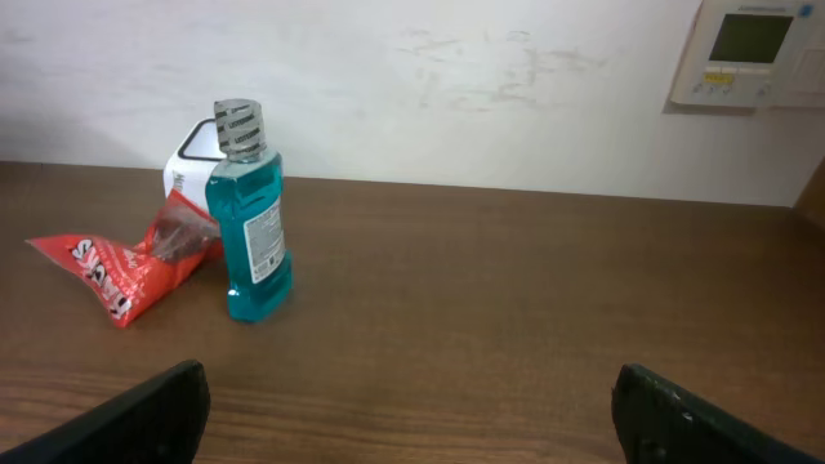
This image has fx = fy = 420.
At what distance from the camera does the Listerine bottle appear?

298 mm

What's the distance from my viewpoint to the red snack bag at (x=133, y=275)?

341 mm

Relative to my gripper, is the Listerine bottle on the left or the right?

left

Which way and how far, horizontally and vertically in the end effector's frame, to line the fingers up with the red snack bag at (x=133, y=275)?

left by 228 mm / down by 104 mm

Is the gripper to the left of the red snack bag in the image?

no

